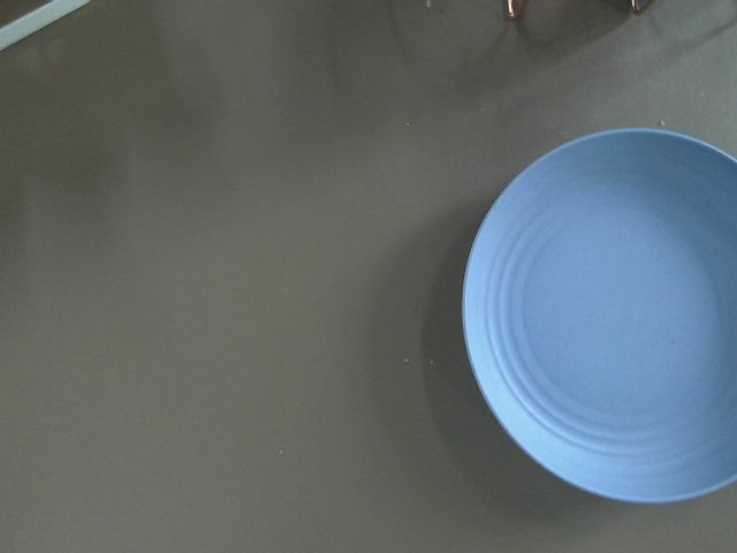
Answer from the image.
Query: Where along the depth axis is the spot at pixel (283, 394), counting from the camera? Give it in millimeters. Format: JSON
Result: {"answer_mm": 322}
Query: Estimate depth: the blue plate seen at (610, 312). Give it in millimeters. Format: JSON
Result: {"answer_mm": 334}
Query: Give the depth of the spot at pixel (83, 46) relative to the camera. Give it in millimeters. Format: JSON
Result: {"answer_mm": 333}
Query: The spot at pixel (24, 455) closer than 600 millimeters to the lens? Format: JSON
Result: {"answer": true}
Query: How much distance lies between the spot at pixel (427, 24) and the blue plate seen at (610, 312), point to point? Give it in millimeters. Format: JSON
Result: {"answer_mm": 217}
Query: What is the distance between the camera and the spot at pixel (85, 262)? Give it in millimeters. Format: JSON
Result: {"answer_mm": 322}
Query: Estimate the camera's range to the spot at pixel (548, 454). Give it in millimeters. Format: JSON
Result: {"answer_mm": 315}
